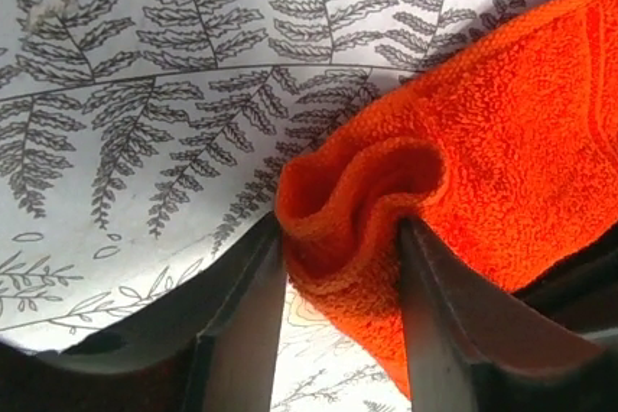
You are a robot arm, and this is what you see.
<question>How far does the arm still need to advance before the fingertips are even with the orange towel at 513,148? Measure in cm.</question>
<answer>2.0 centimetres</answer>
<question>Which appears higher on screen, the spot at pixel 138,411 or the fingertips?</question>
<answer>the fingertips</answer>
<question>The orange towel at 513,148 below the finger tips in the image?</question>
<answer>no</answer>
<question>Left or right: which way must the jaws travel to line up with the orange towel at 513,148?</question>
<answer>right</answer>
